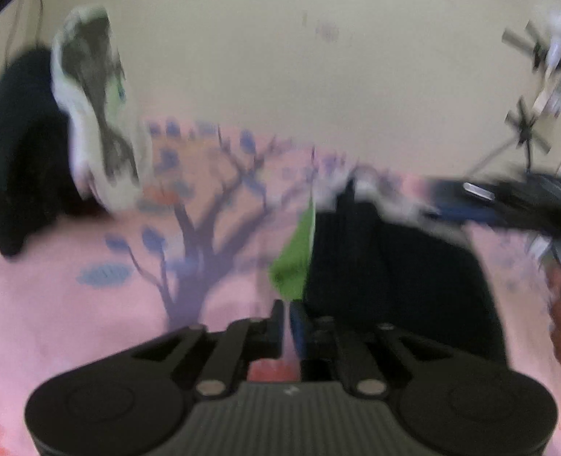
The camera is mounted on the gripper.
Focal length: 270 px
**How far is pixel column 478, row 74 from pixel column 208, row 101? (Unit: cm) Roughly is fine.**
52 centimeters

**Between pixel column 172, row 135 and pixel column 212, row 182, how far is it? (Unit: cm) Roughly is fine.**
15 centimeters

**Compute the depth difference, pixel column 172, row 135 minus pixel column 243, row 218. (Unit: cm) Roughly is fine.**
12 centimeters

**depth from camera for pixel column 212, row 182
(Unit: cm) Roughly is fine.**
30 centimeters

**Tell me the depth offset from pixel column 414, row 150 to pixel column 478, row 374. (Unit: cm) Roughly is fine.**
-43 centimeters

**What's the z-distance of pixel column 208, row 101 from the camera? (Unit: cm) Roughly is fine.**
41 centimeters

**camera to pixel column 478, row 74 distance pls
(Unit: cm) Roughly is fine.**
36 centimeters

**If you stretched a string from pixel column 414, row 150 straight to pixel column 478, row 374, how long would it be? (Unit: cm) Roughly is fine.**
51 centimeters

